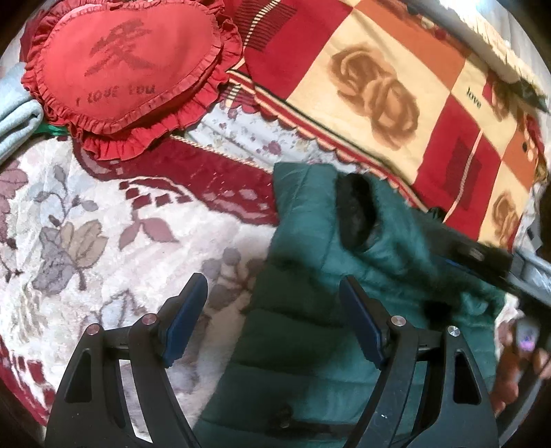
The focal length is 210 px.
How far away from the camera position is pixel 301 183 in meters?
0.248

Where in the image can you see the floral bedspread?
(86, 241)

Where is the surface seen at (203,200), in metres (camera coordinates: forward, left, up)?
(0.272, 0.093, 0.034)

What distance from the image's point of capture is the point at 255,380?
118 mm

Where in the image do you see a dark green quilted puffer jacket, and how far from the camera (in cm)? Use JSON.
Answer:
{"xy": [310, 300], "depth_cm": 16.8}

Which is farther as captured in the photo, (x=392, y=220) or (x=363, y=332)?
(x=392, y=220)

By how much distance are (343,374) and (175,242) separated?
0.205m

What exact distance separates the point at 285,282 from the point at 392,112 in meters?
0.355

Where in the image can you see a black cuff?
(358, 210)

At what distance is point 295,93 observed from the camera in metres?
0.301

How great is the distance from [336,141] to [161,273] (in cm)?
31.3

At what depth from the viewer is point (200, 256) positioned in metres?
0.203

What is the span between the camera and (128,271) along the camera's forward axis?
17.5 centimetres

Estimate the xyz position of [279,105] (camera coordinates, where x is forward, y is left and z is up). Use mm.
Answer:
(306, -10, 194)

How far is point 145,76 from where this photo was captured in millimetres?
221

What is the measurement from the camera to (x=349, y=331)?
0.155 metres

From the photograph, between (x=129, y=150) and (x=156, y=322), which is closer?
(x=156, y=322)

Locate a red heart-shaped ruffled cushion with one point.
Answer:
(127, 69)

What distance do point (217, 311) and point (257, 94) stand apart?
312mm

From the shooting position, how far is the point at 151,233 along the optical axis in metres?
0.215

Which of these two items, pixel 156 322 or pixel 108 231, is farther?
pixel 108 231
